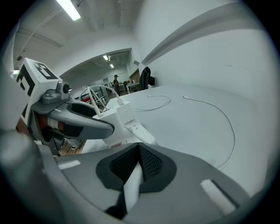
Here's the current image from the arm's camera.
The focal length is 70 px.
Question: How far away from the viewer does pixel [183, 67] sit?
Answer: Roughly 80.3 cm.

Question: Estimate, in the real 3D scene, the distance from pixel [183, 67] to the power strip at pixel [134, 130].
Answer: Roughly 118.4 cm.

Question: Tell me the distance between pixel [161, 115] and pixel [178, 143].
Answer: Roughly 13.0 cm.

Question: For this photo, is pixel [161, 115] or the power strip at pixel [134, 130] closer to the camera?
Answer: The power strip at pixel [134, 130].

Question: From this vantage point, how far off is pixel [185, 89]?
Answer: Roughly 49.2 cm.

